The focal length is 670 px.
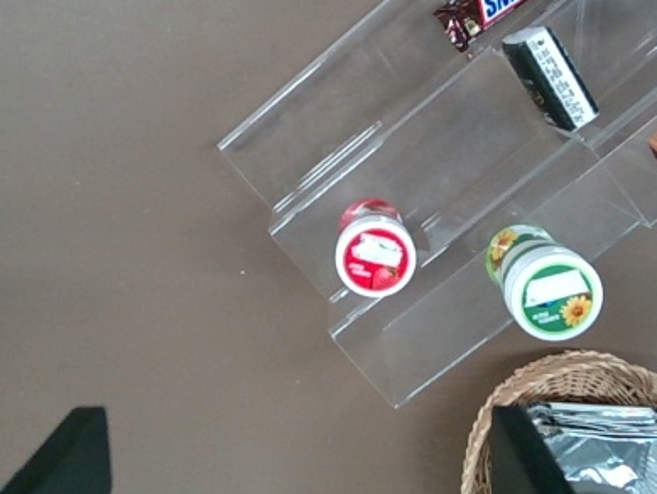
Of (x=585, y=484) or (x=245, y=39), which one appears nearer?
(x=245, y=39)

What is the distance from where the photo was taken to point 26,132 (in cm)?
58.0

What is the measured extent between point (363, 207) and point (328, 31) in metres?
0.18

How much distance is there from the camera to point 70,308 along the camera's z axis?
62.8 centimetres

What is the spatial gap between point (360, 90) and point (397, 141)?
55mm

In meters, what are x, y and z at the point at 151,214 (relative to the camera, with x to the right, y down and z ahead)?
(-0.158, -0.030, 0.601)

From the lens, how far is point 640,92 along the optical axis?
0.54 m

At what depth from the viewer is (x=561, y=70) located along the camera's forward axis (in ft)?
1.37

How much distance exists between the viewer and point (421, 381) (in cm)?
57.3

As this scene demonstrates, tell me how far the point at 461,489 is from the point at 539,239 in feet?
0.93

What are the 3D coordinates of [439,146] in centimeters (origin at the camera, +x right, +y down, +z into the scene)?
(9.8, -8.8, 58.2)

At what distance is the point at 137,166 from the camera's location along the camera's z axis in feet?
1.93

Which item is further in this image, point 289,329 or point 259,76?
point 289,329

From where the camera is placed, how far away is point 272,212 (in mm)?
599

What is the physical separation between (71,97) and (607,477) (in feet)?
1.86

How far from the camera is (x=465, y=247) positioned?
0.60m

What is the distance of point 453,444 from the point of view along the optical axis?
2.169ft

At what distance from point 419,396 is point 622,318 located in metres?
0.20

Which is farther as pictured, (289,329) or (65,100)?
(289,329)

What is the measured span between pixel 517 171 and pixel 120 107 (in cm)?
35.0

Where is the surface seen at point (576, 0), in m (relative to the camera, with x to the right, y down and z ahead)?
(0.206, -0.204, 0.536)
